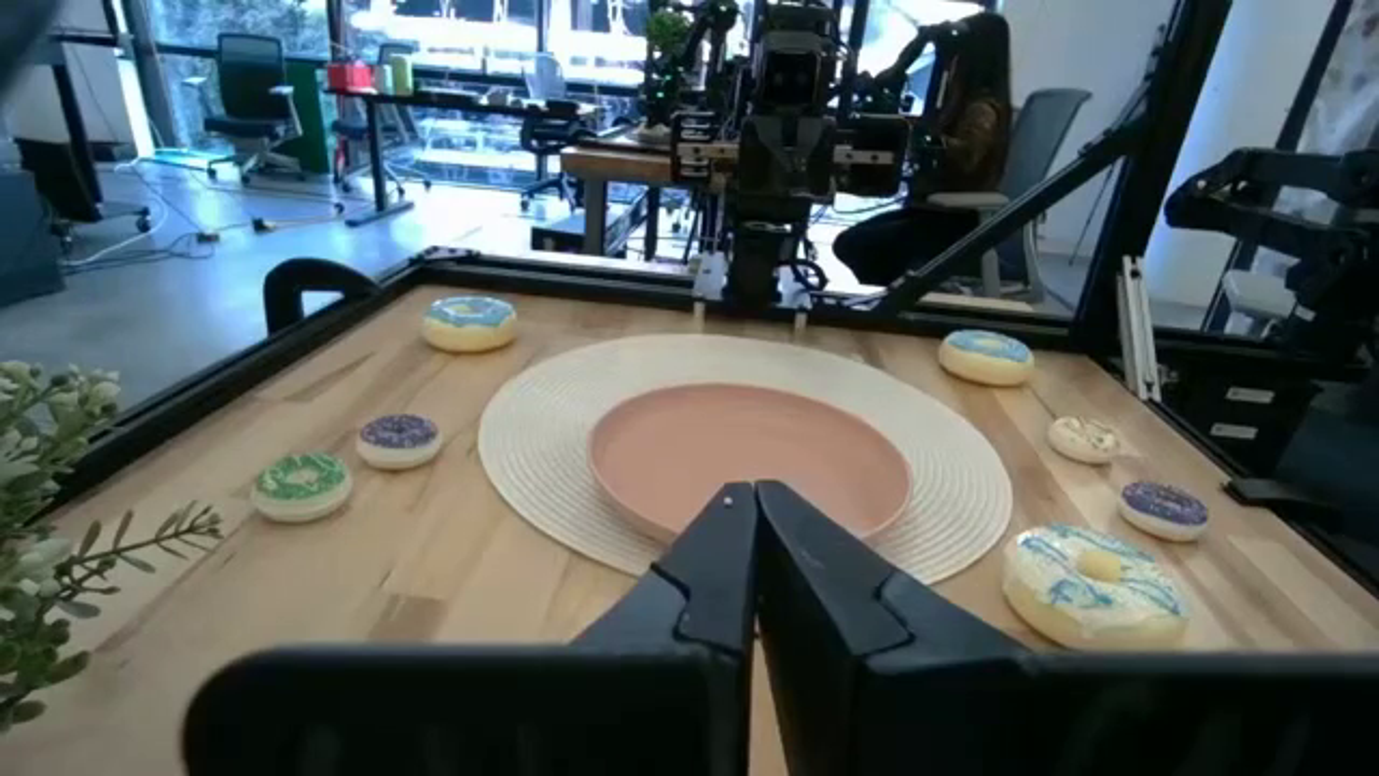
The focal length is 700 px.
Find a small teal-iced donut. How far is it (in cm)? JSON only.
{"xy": [470, 322], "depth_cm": 60.0}
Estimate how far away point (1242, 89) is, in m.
3.167
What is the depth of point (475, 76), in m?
3.817
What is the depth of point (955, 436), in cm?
53.0
